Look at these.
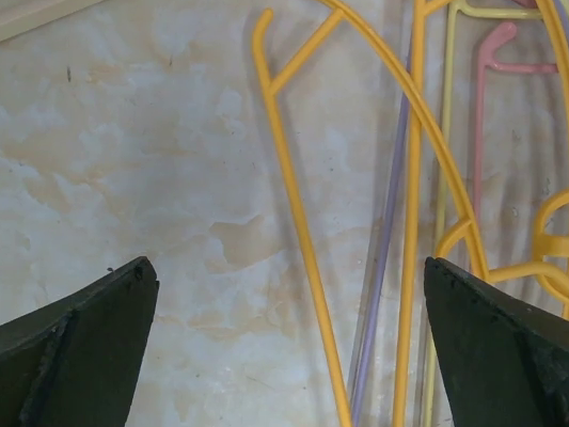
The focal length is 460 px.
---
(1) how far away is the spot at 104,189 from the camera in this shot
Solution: Around 259 mm.
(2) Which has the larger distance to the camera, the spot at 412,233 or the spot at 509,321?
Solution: The spot at 412,233.
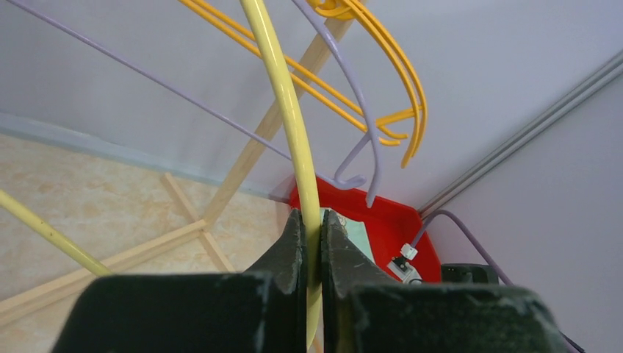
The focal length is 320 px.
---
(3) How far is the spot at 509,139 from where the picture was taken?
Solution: Around 814 mm.
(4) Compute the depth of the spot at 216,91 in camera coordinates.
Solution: Around 579 mm.
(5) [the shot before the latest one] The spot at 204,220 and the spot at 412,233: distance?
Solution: Around 121 mm.
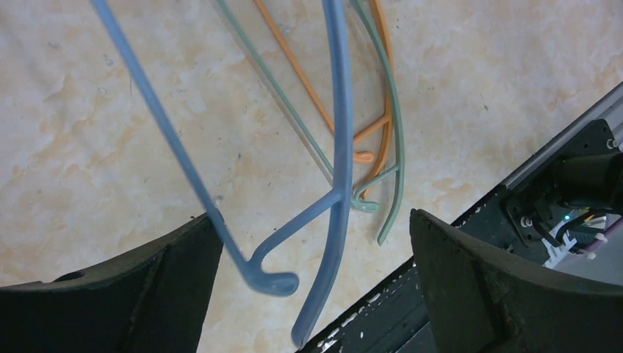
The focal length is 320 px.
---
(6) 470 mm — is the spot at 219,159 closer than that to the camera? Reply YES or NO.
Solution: YES.
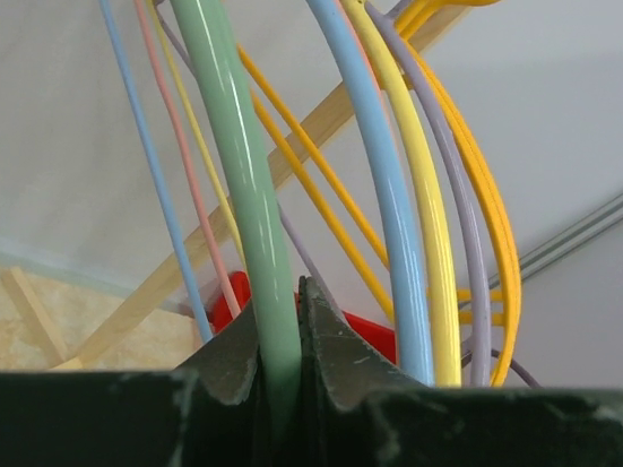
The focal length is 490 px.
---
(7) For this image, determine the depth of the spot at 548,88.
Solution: Around 617 mm.
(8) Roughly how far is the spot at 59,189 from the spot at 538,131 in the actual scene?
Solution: Around 614 mm.
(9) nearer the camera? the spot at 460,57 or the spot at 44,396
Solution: The spot at 44,396.
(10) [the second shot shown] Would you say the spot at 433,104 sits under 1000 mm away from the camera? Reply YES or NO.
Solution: YES.
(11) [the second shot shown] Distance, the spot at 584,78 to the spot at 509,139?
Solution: Around 195 mm.
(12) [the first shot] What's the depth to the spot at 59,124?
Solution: Around 255 mm.
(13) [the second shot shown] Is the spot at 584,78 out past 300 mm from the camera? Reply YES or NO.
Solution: YES.
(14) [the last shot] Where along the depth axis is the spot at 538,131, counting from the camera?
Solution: Around 668 mm.
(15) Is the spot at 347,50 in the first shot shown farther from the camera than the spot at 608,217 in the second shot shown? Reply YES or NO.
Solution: NO.
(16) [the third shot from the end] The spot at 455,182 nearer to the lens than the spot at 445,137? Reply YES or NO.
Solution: NO.
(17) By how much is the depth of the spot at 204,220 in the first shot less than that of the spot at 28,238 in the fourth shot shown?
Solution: 312 mm.
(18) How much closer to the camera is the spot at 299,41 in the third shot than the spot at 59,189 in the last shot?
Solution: 238 mm.
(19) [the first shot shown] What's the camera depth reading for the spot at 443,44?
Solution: Around 274 mm.
